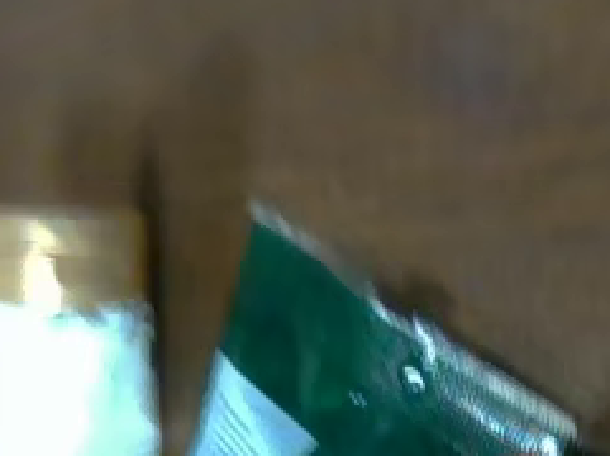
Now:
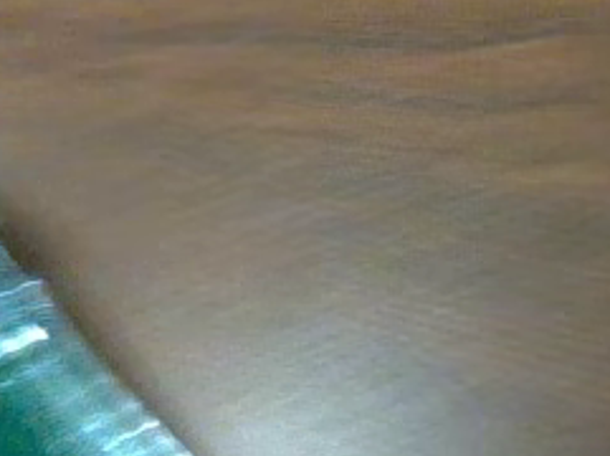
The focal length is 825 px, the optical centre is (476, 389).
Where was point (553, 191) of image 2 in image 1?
out of view
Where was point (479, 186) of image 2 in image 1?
out of view
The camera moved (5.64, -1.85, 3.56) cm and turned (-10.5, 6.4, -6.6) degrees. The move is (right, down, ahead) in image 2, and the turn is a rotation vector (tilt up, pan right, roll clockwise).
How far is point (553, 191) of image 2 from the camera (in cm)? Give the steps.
Same point in image 1: out of view, so can't triangulate
Depth ≈ 10.4 cm
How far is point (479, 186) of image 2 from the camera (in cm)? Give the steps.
Same point in image 1: out of view, so can't triangulate
Depth ≈ 10.9 cm
